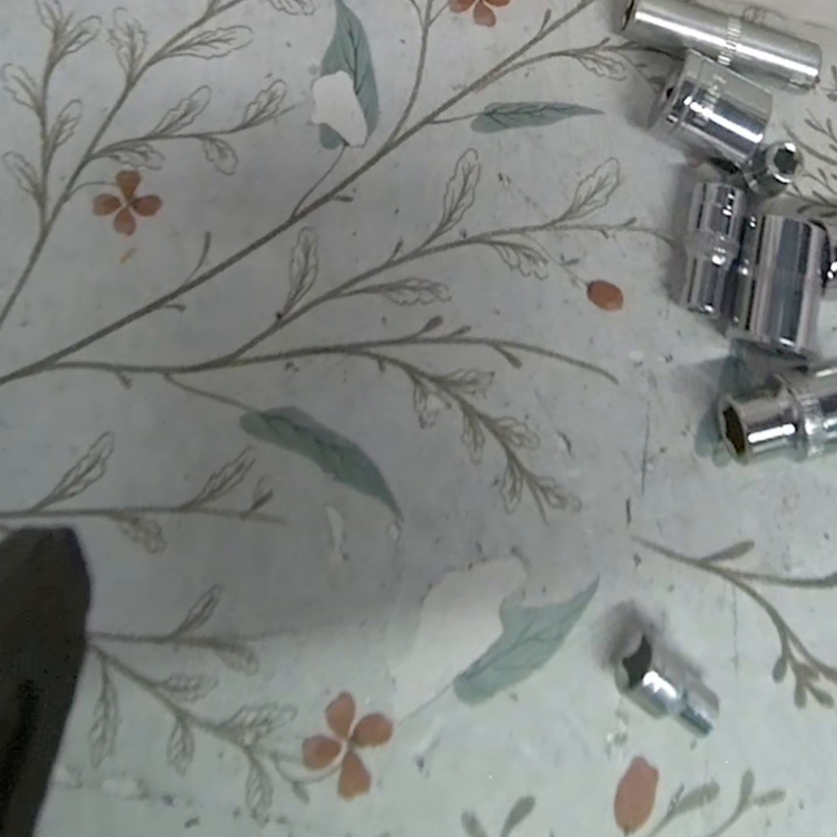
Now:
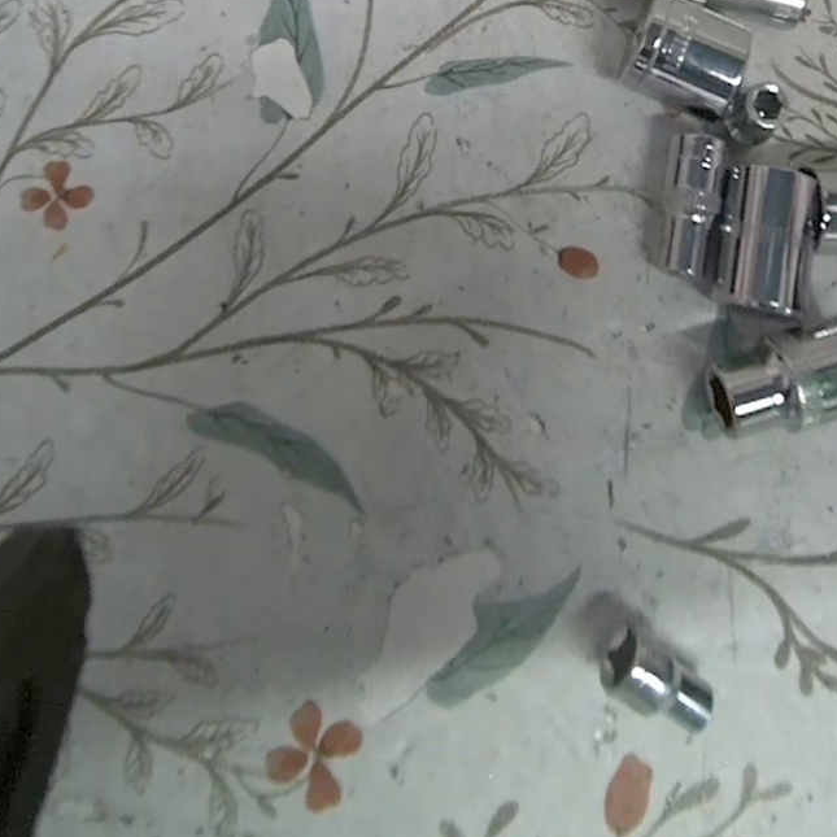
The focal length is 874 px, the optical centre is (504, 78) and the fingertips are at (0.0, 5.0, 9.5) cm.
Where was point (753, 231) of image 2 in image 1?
[768, 275]
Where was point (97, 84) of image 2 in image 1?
[169, 102]
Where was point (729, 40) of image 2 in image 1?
[752, 101]
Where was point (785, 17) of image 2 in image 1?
[799, 83]
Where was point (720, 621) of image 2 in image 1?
[724, 635]
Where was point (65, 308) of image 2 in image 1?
[130, 308]
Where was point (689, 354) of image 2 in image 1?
[703, 386]
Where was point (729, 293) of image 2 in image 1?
[743, 331]
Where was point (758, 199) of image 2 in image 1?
[773, 245]
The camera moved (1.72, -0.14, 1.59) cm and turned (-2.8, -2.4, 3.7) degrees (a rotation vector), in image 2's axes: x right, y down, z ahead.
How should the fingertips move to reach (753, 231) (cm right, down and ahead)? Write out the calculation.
In image 1: (768, 275)
Lens distortion: small
Without the rotation = (768, 275) rotated by (2.8, 2.4, -3.7) degrees = (817, 214)
Parallax in x = 817 − 753 = 64 px
Pixels from centre = 817 − 504 = 313 px
Depth = (focal length × move right − pixels from centre × move ahead) / parallax = (874 × 1.72 − 313 × 1.59) / 64 = (1503.28 − 497.67) / 64 = 1005.61 / 64 = 15.7 cm
Right of the camera = (x − centre x) × depth / focal length = (753 − 504) × 15.7 / 874 = 4.5 cm
Down from the camera = (y − centre y) × depth / focal length = (231 − 78) × 15.7 / 874 = 2.7 cm
Offset = (right, down, depth) − fingertips = (4.5, 2.7, 15.7) − (0.0, 5.0, 9.5) = (4.5, -2.3, 6.2) cm
Between the fingers? no
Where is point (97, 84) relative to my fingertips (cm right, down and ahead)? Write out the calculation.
In image 1: (169, 102)
Lens distortion: small
Without the rotation = (169, 102) rotated by (2.8, 2.4, -3.7) degrees = (211, 79)
Parallax in x = 211 − 97 = 114 px
Pixels from centre = 211 − 504 = -293 px
Depth = (focal length × move right − pixels from centre × move ahead) / parallax = (874 × 1.72 − (-293) × 1.59) / 114 = (1503.28 − (-465.87)) / 114 = 1969.15 / 114 = 17.3 cm
Right of the camera = (x − centre x) × depth / focal length = (97 − 504) × 17.3 / 874 = -8.1 cm
Down from the camera = (y − centre y) × depth / focal length = (84 − 78) × 17.3 / 874 = 0.1 cm
Offset = (right, down, depth) − fingertips = (-8.1, 0.1, 17.3) − (0.0, 5.0, 9.5) = (-8.1, -4.9, 7.8) cm
Between the fingers? no
